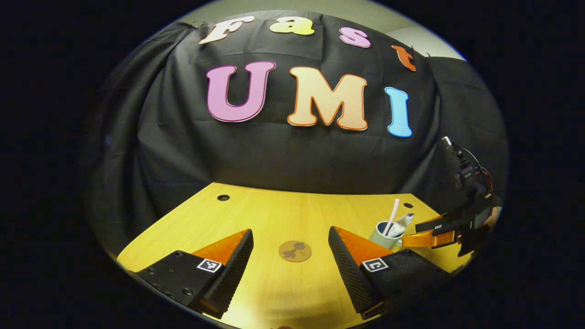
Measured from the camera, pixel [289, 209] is 20.1 inches away.
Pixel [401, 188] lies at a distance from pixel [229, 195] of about 35.2 inches.
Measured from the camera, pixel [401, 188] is 26.2 inches away.
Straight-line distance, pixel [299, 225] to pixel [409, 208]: 20.3 inches.
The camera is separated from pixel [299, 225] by 16.5 inches.
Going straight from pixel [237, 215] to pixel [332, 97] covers 24.5 inches.
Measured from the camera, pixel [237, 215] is 17.1 inches away.
